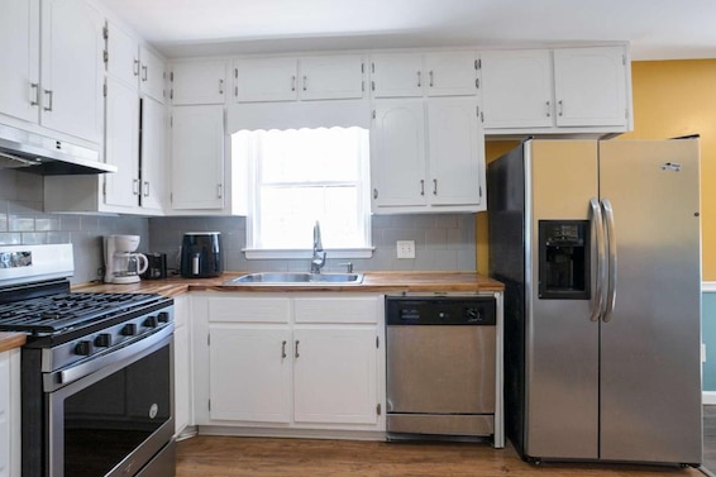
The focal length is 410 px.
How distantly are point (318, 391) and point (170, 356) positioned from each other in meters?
0.84

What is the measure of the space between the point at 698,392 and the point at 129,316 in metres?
2.70

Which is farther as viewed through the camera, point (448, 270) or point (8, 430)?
point (448, 270)

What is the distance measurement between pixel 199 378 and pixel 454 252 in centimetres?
185

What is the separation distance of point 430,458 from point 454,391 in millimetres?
370

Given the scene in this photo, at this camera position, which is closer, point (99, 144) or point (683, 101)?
point (99, 144)

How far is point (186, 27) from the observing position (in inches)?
92.6

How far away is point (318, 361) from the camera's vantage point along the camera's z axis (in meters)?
2.36

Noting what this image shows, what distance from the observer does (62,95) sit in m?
1.82

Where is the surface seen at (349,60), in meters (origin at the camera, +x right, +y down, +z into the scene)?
(-0.06, -1.14, 2.65)

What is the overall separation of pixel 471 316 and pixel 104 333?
177 cm

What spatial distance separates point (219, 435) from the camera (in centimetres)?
244

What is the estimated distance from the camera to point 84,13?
196cm

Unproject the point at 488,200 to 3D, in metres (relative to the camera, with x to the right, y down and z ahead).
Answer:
(0.86, -0.25, 2.78)

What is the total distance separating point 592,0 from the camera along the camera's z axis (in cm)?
219

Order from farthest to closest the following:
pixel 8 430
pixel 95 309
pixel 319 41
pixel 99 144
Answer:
pixel 319 41 → pixel 99 144 → pixel 95 309 → pixel 8 430

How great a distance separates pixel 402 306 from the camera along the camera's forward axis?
233 centimetres

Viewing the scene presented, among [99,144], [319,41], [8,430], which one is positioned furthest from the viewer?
[319,41]

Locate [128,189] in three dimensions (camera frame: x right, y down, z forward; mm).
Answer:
(-1310, -281, 2305)

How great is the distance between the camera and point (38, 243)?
203cm

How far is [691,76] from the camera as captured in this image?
2.98 meters

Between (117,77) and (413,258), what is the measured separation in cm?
212

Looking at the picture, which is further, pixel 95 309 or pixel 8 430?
pixel 95 309
